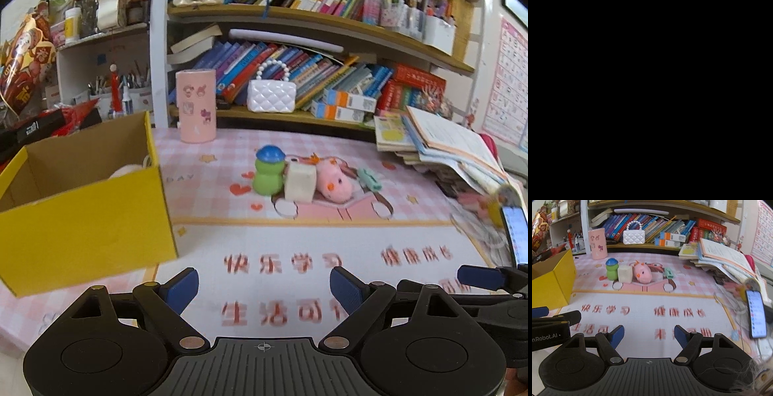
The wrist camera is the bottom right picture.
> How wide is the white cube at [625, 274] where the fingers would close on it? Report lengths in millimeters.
47
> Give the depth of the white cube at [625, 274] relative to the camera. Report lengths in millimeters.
340
